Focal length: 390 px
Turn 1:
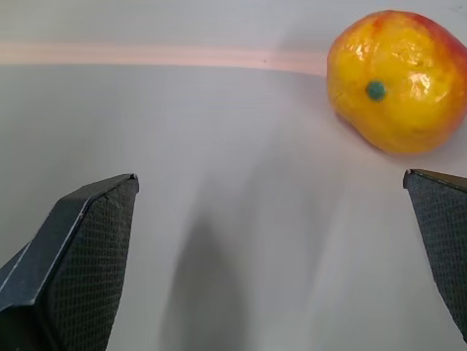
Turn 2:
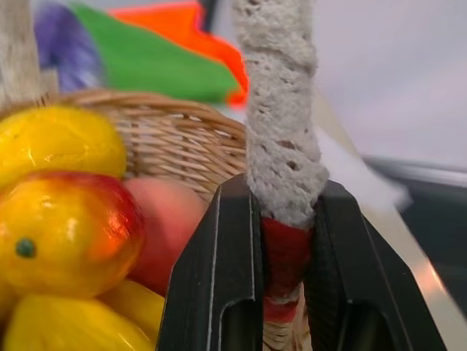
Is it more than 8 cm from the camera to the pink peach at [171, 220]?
yes
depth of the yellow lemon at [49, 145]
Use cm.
about 16.9 cm
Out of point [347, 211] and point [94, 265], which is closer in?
point [347, 211]
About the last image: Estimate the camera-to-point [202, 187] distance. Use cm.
about 24.6 cm
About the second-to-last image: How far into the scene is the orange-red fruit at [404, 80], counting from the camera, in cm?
about 14.4 cm
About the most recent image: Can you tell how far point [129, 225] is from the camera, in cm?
about 13.7 cm
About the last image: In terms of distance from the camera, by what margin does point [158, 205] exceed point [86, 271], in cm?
about 6.0 cm
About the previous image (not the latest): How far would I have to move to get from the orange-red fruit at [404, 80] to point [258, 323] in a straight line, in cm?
about 10.1 cm
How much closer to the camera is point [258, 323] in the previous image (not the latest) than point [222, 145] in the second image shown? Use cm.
12.9 cm
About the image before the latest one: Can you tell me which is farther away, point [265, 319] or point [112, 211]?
point [265, 319]
